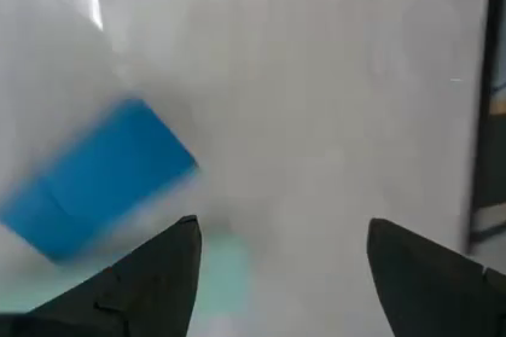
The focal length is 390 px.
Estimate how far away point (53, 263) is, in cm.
14.3
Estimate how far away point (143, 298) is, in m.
0.065
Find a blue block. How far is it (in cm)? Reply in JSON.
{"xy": [93, 196], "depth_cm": 13.4}
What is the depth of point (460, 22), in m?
0.222
